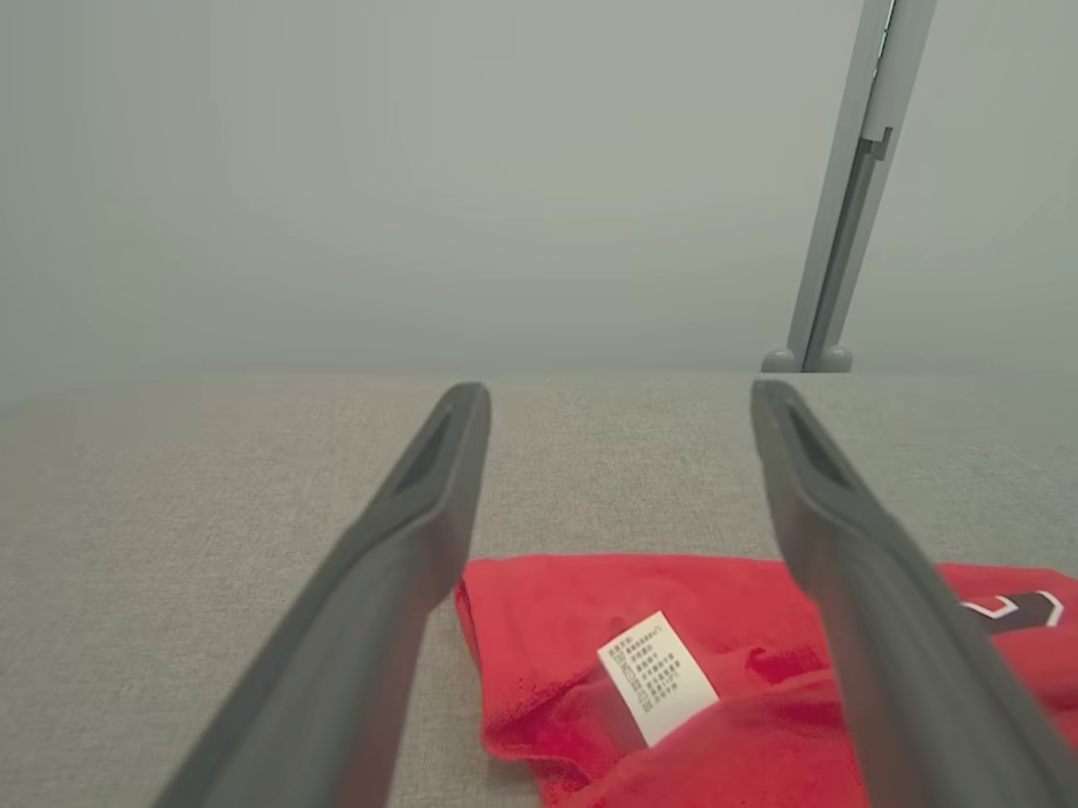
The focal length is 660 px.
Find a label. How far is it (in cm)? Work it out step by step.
Position in the image: (659, 678)
Endpoints: (624, 632), (684, 722)
Apparent span = sqrt((684 - 624)^2 + (722 - 632)^2) = 108 px
Physical span: about 3.1 cm
Distance = focal length * physical span / apparent span = 660 * 3.1 / 108 = 18.9 cm
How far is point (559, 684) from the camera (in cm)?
21.5
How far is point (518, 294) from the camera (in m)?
0.71
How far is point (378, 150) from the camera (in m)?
0.61
